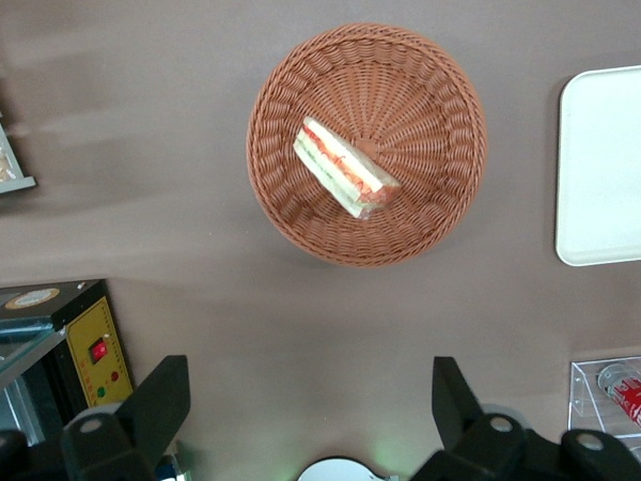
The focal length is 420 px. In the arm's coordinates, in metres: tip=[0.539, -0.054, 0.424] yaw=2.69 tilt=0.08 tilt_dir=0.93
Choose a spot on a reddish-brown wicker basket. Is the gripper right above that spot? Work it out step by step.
Reddish-brown wicker basket: pixel (378, 82)
Spot straight below the gripper: (338, 192)
Gap right in the picture ≈ 0.053 m
Gap up in the picture ≈ 0.142 m
Picture right, in the arm's axes = (cos(yaw), sin(yaw)) = (cos(2.69), sin(2.69)) = (-0.900, 0.436)
Picture up, in the arm's axes = (-sin(yaw), cos(yaw)) = (-0.436, -0.900)
Move = gap right · picture right + gap up · picture up = 0.053 · (-0.900, 0.436) + 0.142 · (-0.436, -0.900) = (-0.110, -0.105) m
Goal = tip + move = (0.539, -0.054) + (-0.110, -0.105) = (0.429, -0.159) m
Length of the move = √((-0.110)² + (-0.105)²) = 0.152 m
Lined up (within 0.02 m)? 0.152 ≥ 0.02, so no
